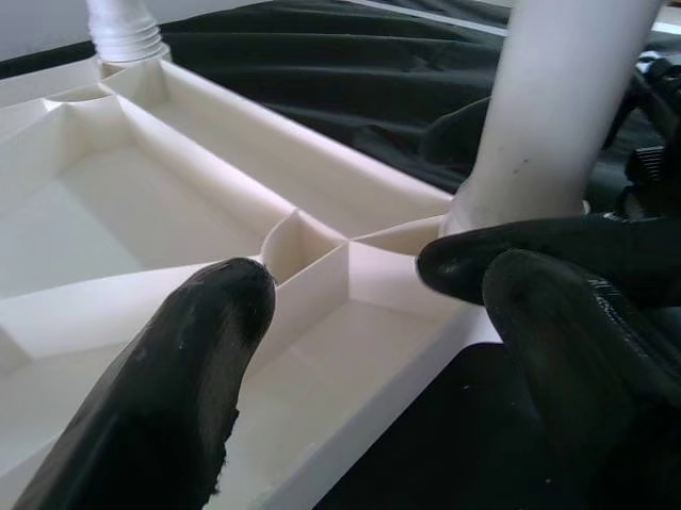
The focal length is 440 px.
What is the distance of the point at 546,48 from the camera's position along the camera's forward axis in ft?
0.380

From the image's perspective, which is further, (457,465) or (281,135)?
(281,135)

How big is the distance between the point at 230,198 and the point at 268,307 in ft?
0.528

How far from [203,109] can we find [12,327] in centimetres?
20.7

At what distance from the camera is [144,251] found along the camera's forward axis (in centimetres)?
23.1

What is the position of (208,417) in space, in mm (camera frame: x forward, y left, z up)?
(65, 20, -25)

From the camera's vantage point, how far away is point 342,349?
0.576 ft

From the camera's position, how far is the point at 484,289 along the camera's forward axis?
0.337ft

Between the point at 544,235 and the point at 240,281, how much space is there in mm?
77

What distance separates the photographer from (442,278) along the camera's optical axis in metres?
0.119

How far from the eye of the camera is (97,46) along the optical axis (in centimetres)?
30.7

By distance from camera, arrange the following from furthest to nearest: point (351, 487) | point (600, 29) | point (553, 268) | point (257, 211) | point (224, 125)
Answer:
point (224, 125) → point (257, 211) → point (351, 487) → point (600, 29) → point (553, 268)

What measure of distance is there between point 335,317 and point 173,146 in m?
0.164

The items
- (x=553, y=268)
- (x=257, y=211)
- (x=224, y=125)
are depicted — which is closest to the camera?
(x=553, y=268)

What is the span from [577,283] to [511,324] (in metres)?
0.019

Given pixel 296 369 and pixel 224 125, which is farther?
pixel 224 125

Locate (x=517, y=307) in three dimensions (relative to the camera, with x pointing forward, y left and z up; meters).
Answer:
(0.086, -0.035, -0.010)

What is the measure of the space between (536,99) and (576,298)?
0.076 m

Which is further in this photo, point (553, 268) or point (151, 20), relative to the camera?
point (151, 20)

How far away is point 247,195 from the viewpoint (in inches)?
9.19

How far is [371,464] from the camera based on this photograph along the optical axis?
5.94 inches

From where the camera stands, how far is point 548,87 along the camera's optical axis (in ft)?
0.394

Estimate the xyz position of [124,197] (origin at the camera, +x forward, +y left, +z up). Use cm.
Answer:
(26.9, 13.5, 3.6)
